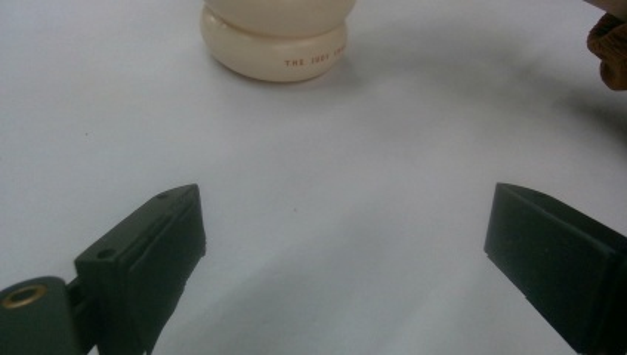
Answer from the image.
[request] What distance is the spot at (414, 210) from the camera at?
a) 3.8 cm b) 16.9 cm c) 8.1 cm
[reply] b)
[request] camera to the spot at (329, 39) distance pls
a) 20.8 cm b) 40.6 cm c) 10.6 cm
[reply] a)
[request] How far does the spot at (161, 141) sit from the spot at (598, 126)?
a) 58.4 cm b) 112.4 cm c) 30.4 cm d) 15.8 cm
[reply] c)
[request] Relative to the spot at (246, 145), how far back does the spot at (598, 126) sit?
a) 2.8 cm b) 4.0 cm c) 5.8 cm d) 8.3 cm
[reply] c)
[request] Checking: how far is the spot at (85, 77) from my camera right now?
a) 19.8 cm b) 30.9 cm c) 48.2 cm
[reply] a)
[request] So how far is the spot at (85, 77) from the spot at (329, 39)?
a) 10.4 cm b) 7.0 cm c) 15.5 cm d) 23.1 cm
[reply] c)
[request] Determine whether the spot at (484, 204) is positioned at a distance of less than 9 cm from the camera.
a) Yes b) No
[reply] b)
